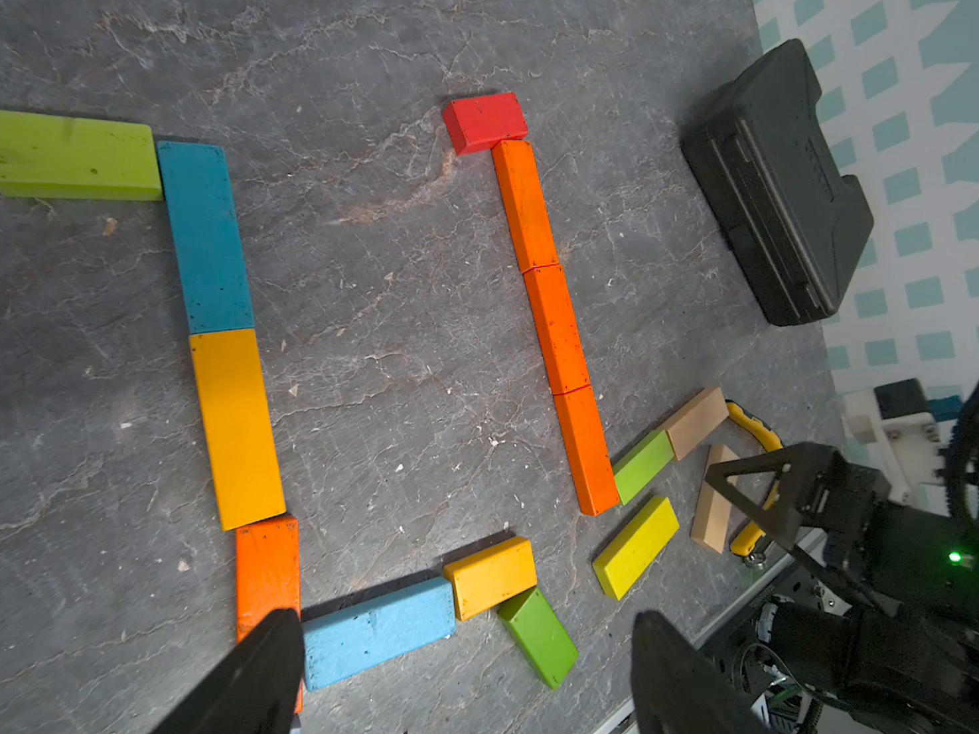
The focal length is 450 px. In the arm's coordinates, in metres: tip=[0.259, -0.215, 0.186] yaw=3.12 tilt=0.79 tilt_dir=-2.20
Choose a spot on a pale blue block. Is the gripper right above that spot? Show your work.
Pale blue block: pixel (372, 632)
Going straight down, the gripper lands at: (304, 527)
Offset right in the image: about 0.035 m
Offset up in the image: about -0.053 m
Image right, in the arm's axes = (cos(yaw), sin(yaw)) = (cos(3.12), sin(3.12)) = (-1.000, 0.022)
Image up, in the arm's axes = (-sin(yaw), cos(yaw)) = (-0.022, -1.000)
Move = offset right * image right + offset up * image up = 0.035 * (-1.000, 0.022) + (-0.053) * (-0.022, -1.000) = (-0.034, 0.054) m
Goal = tip + move = (0.259, -0.215) + (-0.034, 0.054) = (0.225, -0.161) m
Distance to move = sqrt((-0.034)^2 + 0.054^2) = 0.064 m
Lined up (within 0.02 m)? 0.064 >= 0.02, so no
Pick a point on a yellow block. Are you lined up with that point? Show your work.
Yellow block: pixel (225, 353)
Going straight down, the gripper lands at: (304, 527)
Offset right in the image: about -0.045 m
Offset up in the image: about 0.083 m
Image right, in the arm's axes = (cos(yaw), sin(yaw)) = (cos(3.12), sin(3.12)) = (-1.000, 0.022)
Image up, in the arm's axes = (-sin(yaw), cos(yaw)) = (-0.022, -1.000)
Move = offset right * image right + offset up * image up = -0.045 * (-1.000, 0.022) + 0.083 * (-0.022, -1.000) = (0.043, -0.084) m
Goal = tip + move = (0.259, -0.215) + (0.043, -0.084) = (0.302, -0.299) m
Distance to move = sqrt(0.043^2 + (-0.084)^2) = 0.094 m
Lined up (within 0.02 m)? 0.094 >= 0.02, so no
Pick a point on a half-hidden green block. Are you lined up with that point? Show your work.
Half-hidden green block: pixel (48, 156)
Going straight down, the gripper lands at: (304, 527)
Offset right in the image: about -0.118 m
Offset up in the image: about 0.156 m
Image right, in the arm's axes = (cos(yaw), sin(yaw)) = (cos(3.12), sin(3.12)) = (-1.000, 0.022)
Image up, in the arm's axes = (-sin(yaw), cos(yaw)) = (-0.022, -1.000)
Move = offset right * image right + offset up * image up = -0.118 * (-1.000, 0.022) + 0.156 * (-0.022, -1.000) = (0.115, -0.159) m
Goal = tip + move = (0.259, -0.215) + (0.115, -0.159) = (0.374, -0.374) m
Distance to move = sqrt(0.115^2 + (-0.159)^2) = 0.196 m
Lined up (within 0.02 m)? 0.196 >= 0.02, so no
